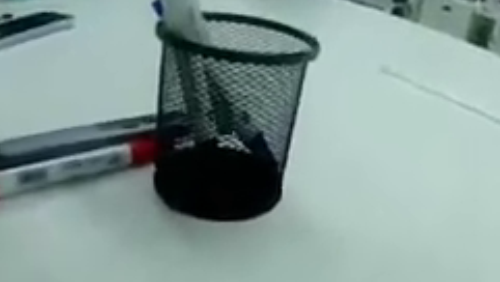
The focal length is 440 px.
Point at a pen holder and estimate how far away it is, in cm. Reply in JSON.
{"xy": [229, 96], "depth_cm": 20.4}
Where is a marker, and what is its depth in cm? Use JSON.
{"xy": [140, 152], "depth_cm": 27.4}
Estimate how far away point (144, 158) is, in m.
0.277
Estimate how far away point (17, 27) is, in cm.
48.0
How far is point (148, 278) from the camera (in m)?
0.195
